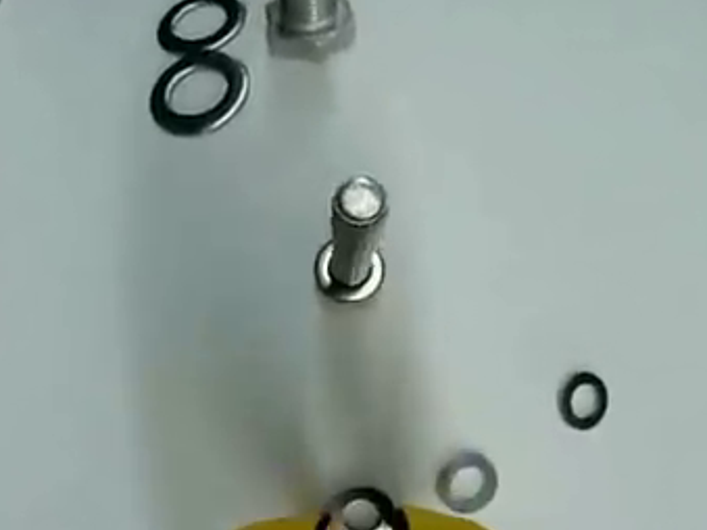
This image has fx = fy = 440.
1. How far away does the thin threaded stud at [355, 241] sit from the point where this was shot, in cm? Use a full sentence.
The camera sees the thin threaded stud at [355, 241] at a depth of 8 centimeters.
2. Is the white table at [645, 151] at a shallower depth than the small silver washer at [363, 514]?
No.
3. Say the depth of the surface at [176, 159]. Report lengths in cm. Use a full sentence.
Relative to the camera, the surface at [176, 159] sits at a depth of 14 centimeters.
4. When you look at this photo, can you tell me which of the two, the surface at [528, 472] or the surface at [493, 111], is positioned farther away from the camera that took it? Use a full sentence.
Of the surface at [528, 472] and the surface at [493, 111], the one with the larger depth is the surface at [493, 111].
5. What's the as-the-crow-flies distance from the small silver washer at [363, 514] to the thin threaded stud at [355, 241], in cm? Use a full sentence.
The vector from the small silver washer at [363, 514] to the thin threaded stud at [355, 241] has a length of 9 centimeters.
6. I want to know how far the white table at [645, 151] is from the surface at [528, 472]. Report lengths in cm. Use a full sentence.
From the white table at [645, 151] to the surface at [528, 472] it is 13 centimeters.
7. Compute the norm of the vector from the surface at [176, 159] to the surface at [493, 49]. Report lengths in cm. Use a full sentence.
The distance from the surface at [176, 159] to the surface at [493, 49] is 12 centimeters.
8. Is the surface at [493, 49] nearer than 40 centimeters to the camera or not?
Yes.
